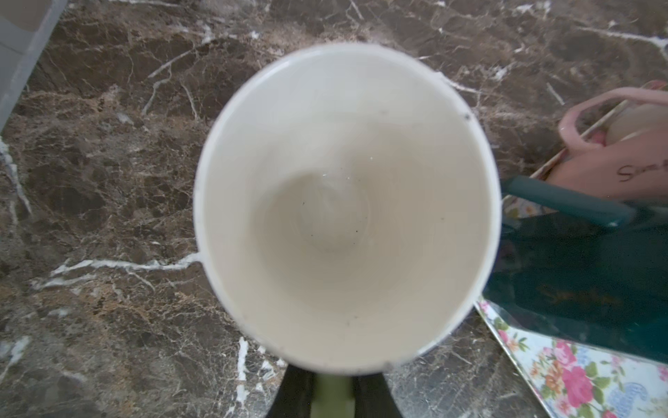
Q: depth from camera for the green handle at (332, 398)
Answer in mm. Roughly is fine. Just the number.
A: 62
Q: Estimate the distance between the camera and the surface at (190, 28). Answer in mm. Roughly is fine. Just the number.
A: 219
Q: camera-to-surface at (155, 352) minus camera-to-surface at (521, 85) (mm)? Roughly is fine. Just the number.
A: -71
